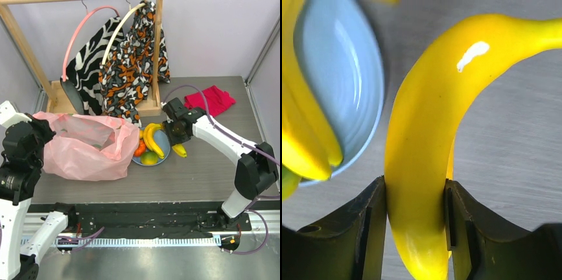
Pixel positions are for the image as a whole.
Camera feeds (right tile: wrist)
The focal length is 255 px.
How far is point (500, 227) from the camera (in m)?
0.08
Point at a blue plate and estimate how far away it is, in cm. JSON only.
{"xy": [355, 72], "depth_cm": 23.0}
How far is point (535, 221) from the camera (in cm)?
32.0
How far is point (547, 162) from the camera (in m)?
0.28
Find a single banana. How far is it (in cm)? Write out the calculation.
Location: (429, 130)
Opposite edges: (394, 237), (517, 18)
Apparent size = sqrt((517 - 394)^2 + (237 - 18)^2) = 251 px
Real size: about 12.5 cm
Distance from the camera = focal length * real size / apparent size = 255 * 12.5 / 251 = 12.7 cm
